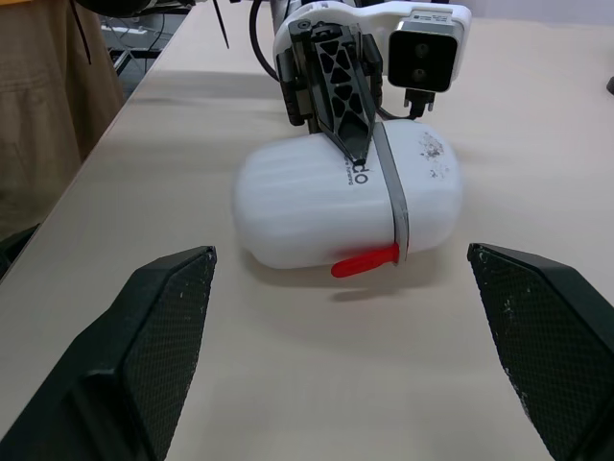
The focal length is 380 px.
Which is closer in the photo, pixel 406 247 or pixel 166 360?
pixel 166 360

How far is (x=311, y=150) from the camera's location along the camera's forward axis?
0.192 m

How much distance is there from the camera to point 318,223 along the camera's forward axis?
17.6cm

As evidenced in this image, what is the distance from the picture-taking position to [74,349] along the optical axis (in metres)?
0.058

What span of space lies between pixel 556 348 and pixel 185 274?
0.238 feet

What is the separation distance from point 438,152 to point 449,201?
29 millimetres

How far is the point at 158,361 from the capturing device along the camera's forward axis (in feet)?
0.213

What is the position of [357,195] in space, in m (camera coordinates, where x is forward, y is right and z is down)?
(0.175, 0.022, -0.017)

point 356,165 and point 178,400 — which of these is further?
point 356,165

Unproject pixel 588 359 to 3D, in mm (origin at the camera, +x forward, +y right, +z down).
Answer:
(61, 45, 21)

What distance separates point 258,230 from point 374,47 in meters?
0.125

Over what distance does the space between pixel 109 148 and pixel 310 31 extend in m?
0.200

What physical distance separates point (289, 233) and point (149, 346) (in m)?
0.119

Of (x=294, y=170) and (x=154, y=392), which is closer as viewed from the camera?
(x=154, y=392)

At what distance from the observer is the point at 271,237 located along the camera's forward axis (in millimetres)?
180

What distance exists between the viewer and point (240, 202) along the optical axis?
7.27 inches

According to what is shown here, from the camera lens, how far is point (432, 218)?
0.176 meters

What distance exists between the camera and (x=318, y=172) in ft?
0.599

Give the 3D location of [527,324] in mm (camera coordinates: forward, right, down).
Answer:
(76, 44, 19)

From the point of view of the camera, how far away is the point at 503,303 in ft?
0.283

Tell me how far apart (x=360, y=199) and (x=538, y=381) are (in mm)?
113
